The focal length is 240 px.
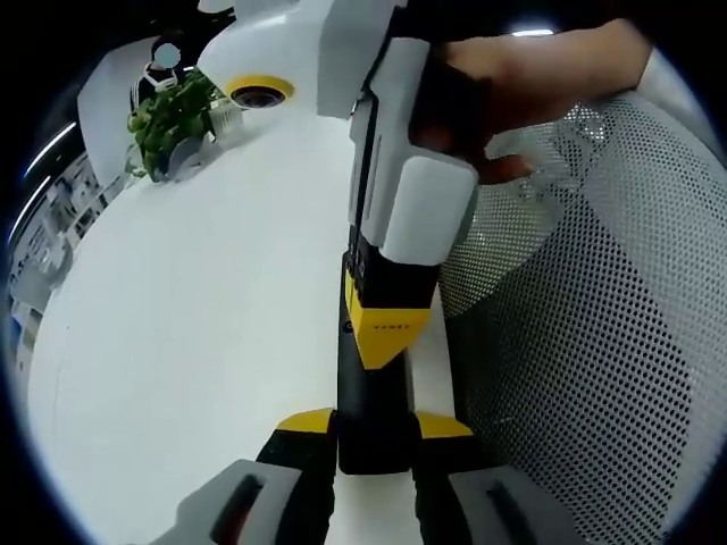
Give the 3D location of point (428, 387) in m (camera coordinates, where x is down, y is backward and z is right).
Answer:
(0.058, -0.134, 0.032)

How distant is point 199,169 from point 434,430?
618 mm

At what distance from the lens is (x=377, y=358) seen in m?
0.103

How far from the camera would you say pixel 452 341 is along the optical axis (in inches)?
6.46

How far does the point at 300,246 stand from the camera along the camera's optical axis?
0.688 feet

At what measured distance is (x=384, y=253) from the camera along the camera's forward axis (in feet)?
0.215

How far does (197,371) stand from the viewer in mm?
135

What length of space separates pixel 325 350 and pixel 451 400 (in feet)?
0.281

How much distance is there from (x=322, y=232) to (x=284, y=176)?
160 mm

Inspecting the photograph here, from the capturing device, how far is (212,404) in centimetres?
12.3

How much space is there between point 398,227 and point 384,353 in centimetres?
5.9

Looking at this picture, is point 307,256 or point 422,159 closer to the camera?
point 422,159

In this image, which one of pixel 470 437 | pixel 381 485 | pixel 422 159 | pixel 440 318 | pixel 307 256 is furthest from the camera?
pixel 307 256

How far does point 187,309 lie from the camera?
168 millimetres

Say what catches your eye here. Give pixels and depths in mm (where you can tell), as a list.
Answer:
- green potted plant (170, 119)
- long black remote control (366, 392): 116 mm

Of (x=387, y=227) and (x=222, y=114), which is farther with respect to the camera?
(x=222, y=114)

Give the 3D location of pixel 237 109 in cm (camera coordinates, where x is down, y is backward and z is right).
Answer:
(-45.5, -39.3, -34.5)

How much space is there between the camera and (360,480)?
0.102m
